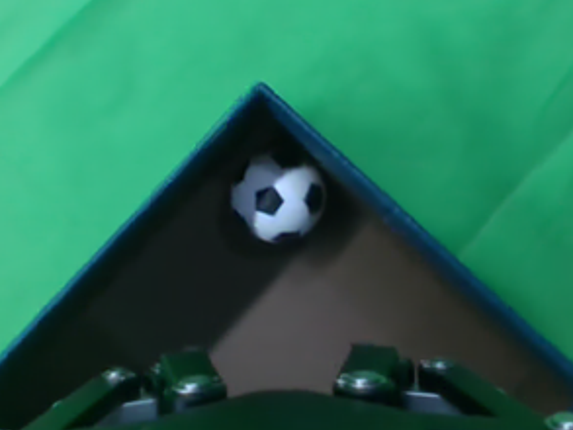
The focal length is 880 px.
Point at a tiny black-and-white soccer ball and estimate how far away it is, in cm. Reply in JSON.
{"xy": [278, 192], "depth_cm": 31.1}
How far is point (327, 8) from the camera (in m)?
0.365
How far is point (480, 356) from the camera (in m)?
0.340
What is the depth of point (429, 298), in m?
0.343
